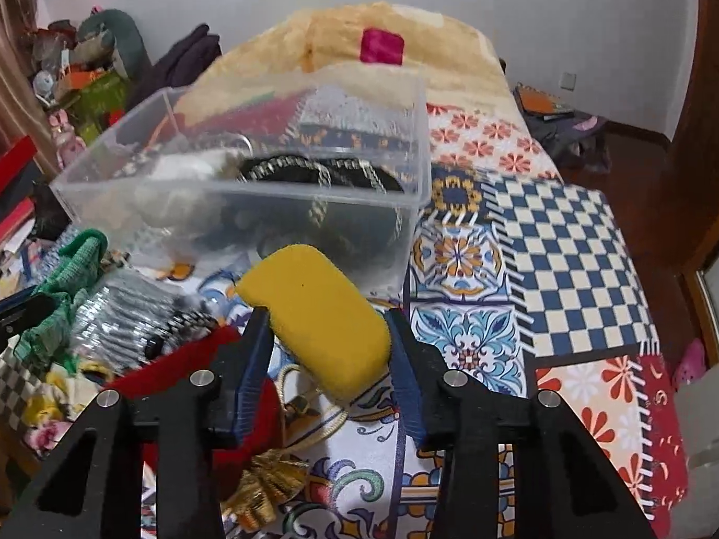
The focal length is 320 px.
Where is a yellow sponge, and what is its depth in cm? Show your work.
Location: (319, 311)
Edge pixels: (287, 348), (356, 287)
Apparent span = √((356 − 287)² + (348 − 287)²) = 92 px
Real span ≈ 3.4 cm
Distance from the camera = focal length × real span ÷ apparent span = 320 × 3.4 ÷ 92 = 11.8 cm
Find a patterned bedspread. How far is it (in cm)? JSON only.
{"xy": [569, 248], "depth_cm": 18.3}
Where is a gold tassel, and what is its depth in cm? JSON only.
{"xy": [266, 477], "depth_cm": 10.1}
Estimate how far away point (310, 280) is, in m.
0.121
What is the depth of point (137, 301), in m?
0.159
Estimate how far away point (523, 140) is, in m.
0.358
